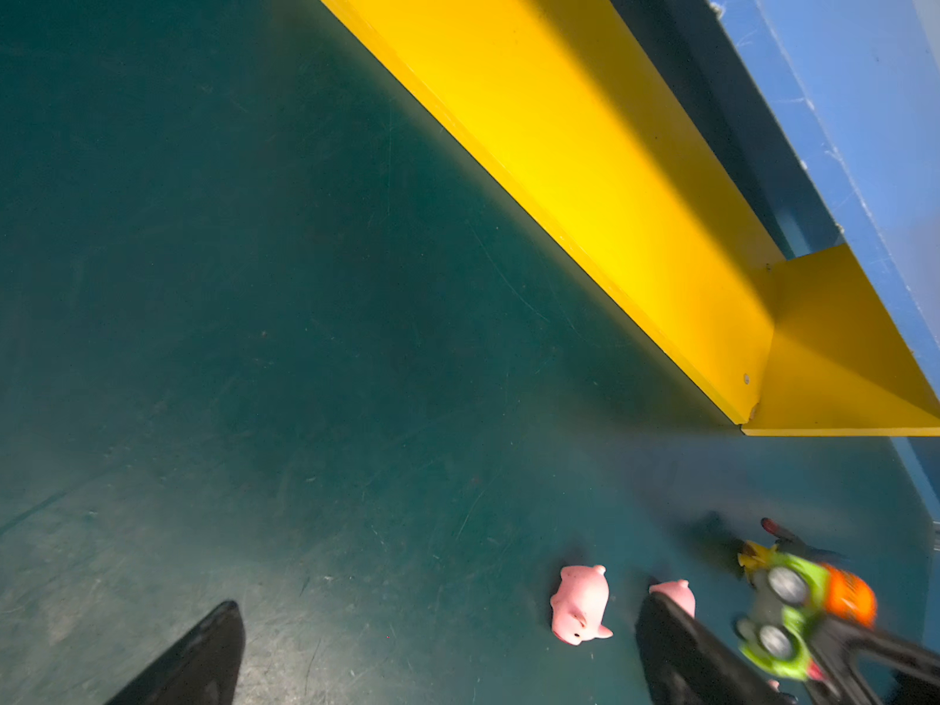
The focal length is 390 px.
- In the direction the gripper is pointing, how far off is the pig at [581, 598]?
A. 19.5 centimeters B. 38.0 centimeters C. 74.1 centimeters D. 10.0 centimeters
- D
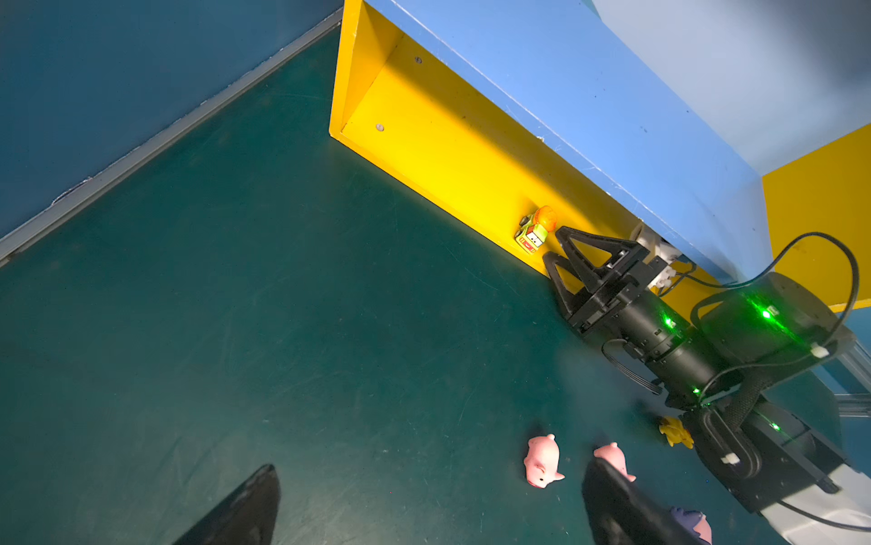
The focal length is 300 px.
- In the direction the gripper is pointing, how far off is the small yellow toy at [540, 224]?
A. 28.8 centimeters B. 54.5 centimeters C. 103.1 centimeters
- A
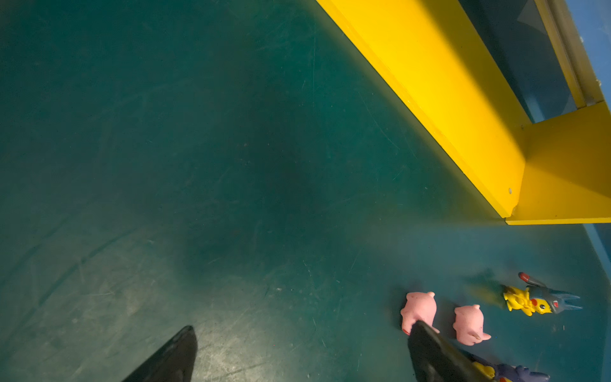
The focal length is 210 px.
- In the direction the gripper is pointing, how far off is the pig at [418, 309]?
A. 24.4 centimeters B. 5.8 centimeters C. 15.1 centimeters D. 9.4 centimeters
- D
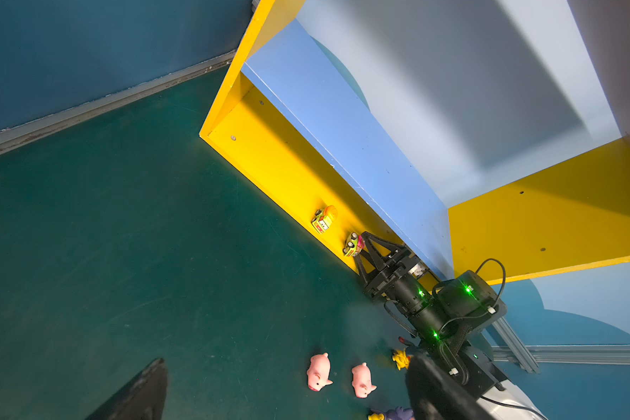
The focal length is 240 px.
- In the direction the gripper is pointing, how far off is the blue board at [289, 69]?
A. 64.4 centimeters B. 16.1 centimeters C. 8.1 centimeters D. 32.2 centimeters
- D
